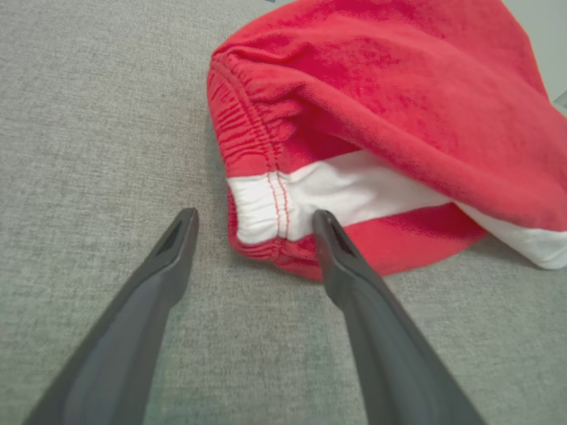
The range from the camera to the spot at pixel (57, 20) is 14.0 cm.
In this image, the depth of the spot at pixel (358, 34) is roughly 11.6 cm.
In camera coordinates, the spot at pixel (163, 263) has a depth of 7.1 cm.
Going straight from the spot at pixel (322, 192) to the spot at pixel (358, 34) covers 6.7 cm.
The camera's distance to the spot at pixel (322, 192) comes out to 10.8 cm.
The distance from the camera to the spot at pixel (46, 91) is 11.3 cm.
